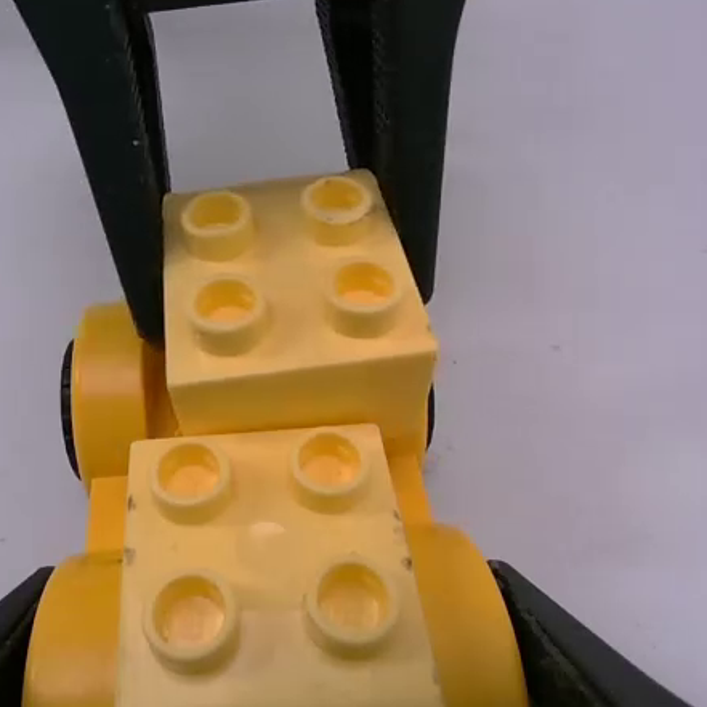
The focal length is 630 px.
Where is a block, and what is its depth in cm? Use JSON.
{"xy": [273, 632], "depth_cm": 6.5}
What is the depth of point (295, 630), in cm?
6.5
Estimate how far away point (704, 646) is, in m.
0.101
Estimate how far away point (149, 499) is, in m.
0.076
